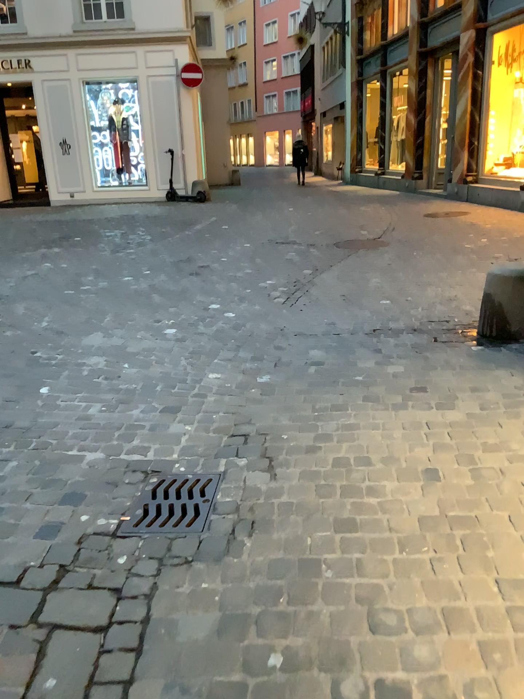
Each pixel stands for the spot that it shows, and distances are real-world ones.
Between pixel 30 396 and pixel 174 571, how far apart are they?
1709 mm

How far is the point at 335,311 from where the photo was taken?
449 centimetres

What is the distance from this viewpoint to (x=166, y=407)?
9.84 ft

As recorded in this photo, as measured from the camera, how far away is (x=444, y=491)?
2102mm

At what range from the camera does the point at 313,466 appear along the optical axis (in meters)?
2.35

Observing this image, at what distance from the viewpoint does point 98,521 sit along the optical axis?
211 centimetres

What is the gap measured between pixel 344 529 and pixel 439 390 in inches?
48.1

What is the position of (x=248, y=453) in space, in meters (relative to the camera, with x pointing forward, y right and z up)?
(2.52, -0.05, -0.49)

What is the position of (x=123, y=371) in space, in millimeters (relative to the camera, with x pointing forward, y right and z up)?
(3471, -828, -177)

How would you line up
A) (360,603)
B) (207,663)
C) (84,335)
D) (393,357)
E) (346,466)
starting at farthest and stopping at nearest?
(84,335) → (393,357) → (346,466) → (360,603) → (207,663)

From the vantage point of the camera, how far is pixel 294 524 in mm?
2002

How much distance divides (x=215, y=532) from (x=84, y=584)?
454 mm

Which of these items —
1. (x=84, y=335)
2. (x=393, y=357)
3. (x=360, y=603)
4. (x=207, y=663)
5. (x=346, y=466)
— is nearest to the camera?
(x=207, y=663)

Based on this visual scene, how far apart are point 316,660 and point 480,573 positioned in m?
0.56

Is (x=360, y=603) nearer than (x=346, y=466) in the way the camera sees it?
Yes

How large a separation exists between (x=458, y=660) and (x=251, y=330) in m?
2.92

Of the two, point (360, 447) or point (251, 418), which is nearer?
point (360, 447)

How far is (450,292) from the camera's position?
15.6 feet

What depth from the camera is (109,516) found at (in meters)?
2.14

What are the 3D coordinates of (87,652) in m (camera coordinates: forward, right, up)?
(1.55, -0.47, -0.83)

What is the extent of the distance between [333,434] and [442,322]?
1.76m

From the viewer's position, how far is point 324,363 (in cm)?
345

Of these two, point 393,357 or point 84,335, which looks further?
point 84,335
